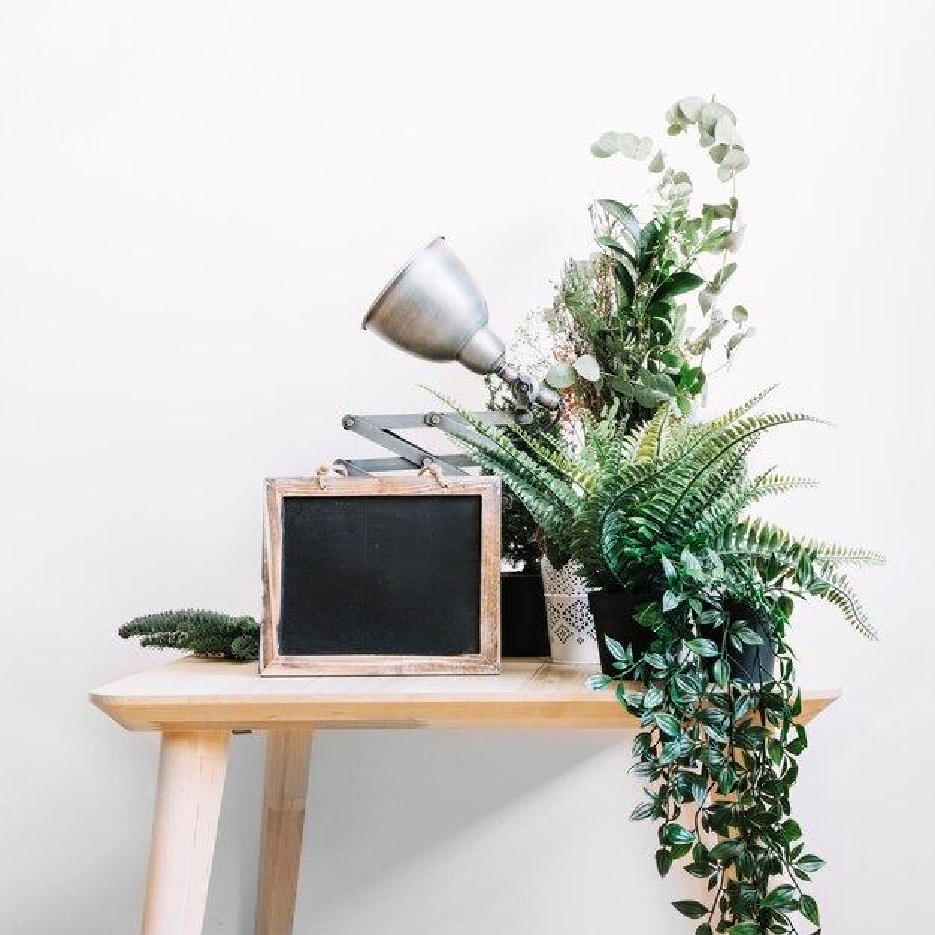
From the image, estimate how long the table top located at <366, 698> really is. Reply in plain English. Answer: Around 0.78 m, longest side.
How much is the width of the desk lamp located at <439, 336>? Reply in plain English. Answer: The desk lamp located at <439, 336>: about 0.25 m.
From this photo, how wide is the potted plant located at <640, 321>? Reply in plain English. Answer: Looks like 0.23 m.
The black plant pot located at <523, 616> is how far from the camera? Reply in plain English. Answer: Roughly 1.81 m.
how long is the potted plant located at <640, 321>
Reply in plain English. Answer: Around 0.73 m, longest side.
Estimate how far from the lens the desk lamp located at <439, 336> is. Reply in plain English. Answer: Roughly 1.77 m from the viewpoint.
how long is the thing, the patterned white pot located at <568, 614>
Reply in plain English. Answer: close to 0.13 m
